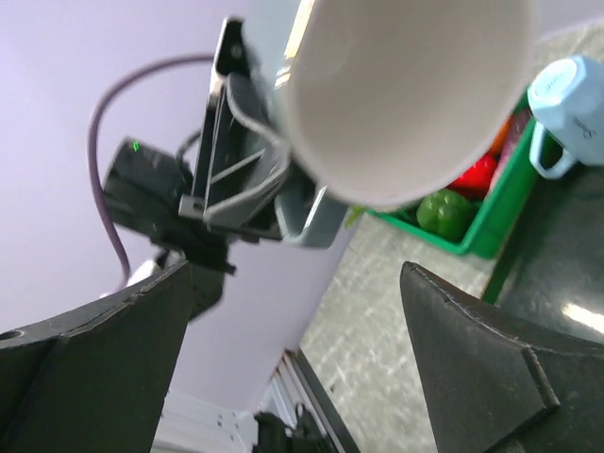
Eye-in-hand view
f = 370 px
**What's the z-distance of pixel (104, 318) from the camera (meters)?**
Maybe 0.088 m.

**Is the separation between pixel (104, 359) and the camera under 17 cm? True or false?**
true

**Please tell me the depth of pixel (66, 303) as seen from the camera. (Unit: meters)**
I'd say 0.736 m.

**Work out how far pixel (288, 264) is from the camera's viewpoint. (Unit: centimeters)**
Depth: 85.7 cm.

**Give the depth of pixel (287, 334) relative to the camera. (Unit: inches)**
Estimated at 35.3 in.

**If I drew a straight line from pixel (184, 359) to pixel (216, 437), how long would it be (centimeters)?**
I'd say 35.2 cm.

